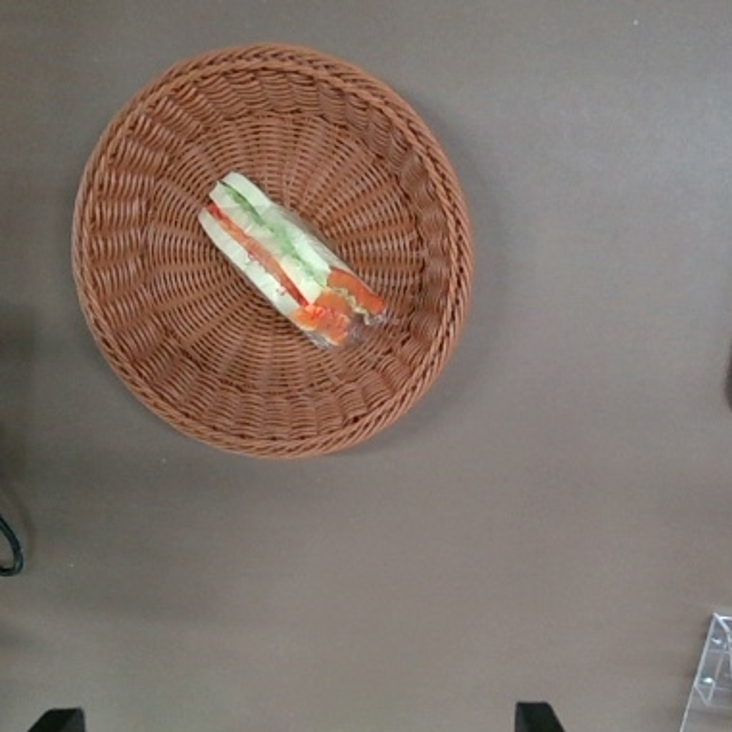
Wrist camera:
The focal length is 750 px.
Q: Which object, the sandwich or the round reddish-brown basket at (170, 350), has the smaller real-world dimensions?
(A) the round reddish-brown basket
(B) the sandwich
A: (B)
Q: Toward the sandwich: must the round reddish-brown basket at (170, 350) shift left or right in the frame?
(A) left
(B) right
A: (B)
